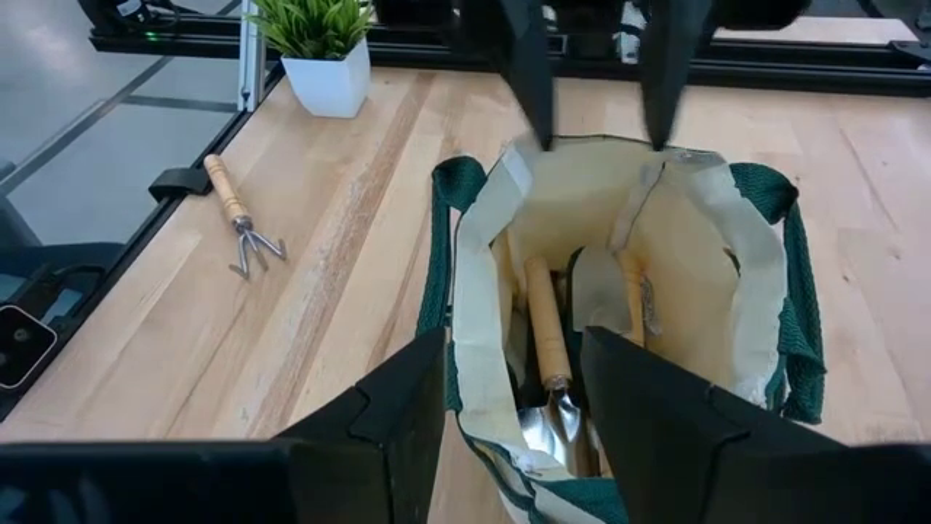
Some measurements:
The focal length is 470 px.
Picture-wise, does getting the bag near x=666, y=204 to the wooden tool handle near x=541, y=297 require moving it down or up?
down

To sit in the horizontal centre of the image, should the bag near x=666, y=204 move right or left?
left

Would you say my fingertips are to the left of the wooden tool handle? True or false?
true

